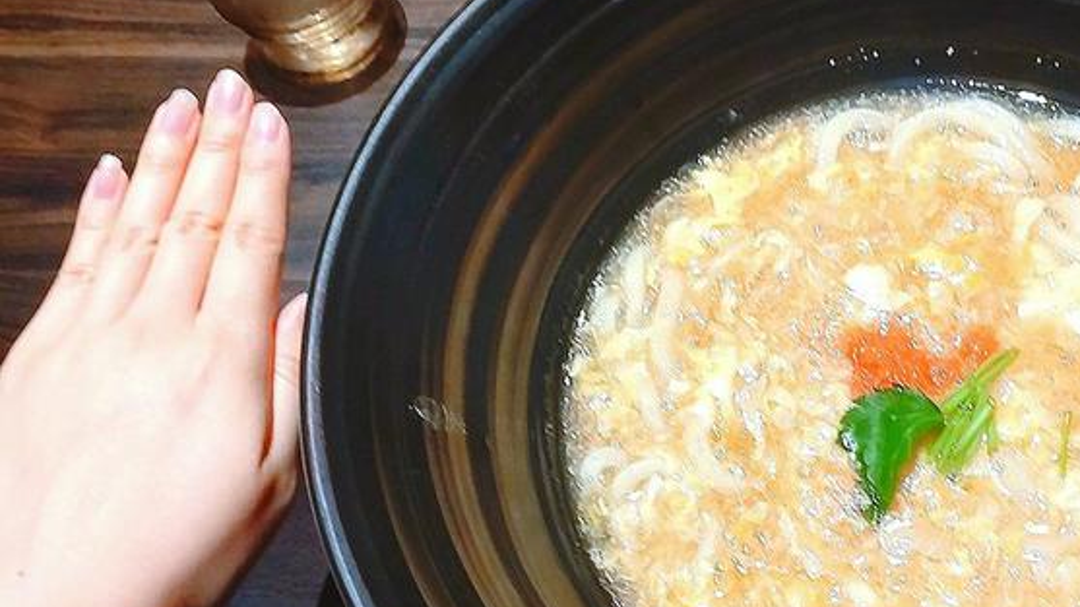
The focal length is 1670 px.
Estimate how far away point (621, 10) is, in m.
0.40
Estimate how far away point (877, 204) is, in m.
0.45
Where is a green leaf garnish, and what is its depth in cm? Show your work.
Pixel: (887, 441)
Edges: (863, 512), (902, 386)
Size in the image = sqrt((902 - 863)**2 + (512 - 386)**2) = 132 px
Actual size ~ 3.2 cm
Distance = focal length * actual size / size in the image = 1670 * 3.2 / 132 = 40.5 cm
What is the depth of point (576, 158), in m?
0.42
